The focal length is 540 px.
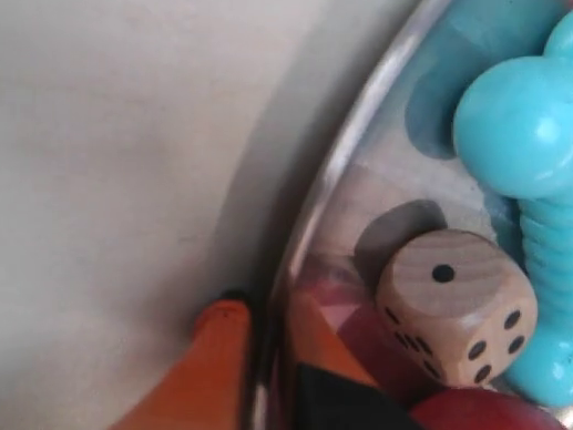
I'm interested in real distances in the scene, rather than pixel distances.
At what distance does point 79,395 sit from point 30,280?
3.2 cm

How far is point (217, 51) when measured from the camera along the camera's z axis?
0.309 feet

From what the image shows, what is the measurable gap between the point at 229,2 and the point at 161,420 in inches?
2.59

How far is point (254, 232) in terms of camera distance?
0.121 m

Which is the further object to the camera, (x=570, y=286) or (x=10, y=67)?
(x=570, y=286)

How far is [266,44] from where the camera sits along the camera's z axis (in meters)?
0.099

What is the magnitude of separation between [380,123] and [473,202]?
38mm

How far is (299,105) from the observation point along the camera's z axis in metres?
0.111

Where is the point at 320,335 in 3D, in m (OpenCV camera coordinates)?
(0.006, 0.021, 0.097)

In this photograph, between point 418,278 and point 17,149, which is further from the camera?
point 418,278

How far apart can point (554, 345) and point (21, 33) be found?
0.142 meters

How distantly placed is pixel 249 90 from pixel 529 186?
65mm

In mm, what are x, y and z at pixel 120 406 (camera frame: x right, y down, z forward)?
(-37, 42, 123)

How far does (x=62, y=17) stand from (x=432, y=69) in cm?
7.7

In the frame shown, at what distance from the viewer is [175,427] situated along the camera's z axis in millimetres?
69

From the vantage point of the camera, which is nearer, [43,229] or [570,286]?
[43,229]

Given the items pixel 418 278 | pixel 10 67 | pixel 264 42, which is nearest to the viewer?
pixel 10 67

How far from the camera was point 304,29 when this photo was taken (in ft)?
0.335

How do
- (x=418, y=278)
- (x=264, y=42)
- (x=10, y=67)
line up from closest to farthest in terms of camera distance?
(x=10, y=67) < (x=264, y=42) < (x=418, y=278)

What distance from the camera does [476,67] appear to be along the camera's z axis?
126 millimetres

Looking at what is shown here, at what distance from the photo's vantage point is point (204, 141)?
0.335 feet

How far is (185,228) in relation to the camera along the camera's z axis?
0.360 feet

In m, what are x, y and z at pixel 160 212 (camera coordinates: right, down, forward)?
(-0.024, -0.001, 0.104)
